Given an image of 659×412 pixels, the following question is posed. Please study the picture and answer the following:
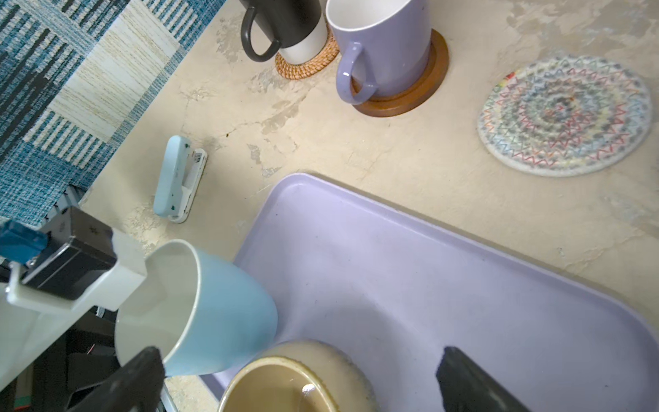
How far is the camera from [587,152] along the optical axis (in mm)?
231

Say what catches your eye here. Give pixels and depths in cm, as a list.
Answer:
- tray (426, 262): 24.6 cm
- bare coaster (564, 114): 24.6 cm
- tilted blue cup (224, 310): 18.7 cm

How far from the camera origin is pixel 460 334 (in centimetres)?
22.0

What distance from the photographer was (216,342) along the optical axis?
0.601 feet

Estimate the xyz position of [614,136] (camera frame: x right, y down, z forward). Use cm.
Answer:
(20.4, -4.7, 22.8)

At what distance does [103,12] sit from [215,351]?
60.5 centimetres

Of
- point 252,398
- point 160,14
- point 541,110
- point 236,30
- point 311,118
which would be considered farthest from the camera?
point 160,14

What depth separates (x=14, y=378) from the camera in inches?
5.16

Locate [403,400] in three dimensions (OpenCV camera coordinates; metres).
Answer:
(0.053, 0.133, 0.217)

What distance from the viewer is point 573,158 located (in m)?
0.23

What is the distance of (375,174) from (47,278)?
25.6 cm

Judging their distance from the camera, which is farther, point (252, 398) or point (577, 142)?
point (577, 142)

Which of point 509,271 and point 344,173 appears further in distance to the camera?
point 344,173

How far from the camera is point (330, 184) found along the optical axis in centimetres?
29.1

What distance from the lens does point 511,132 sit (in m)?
0.26

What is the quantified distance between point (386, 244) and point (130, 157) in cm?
48.3

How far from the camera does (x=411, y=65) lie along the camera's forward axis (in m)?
0.28

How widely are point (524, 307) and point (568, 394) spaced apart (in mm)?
49
